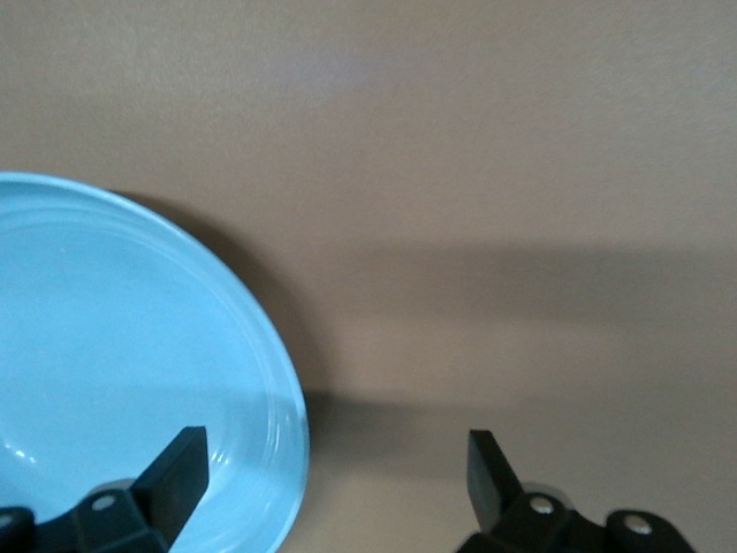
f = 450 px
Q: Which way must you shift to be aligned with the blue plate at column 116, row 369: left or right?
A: left
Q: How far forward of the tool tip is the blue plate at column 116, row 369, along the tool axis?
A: 27 millimetres
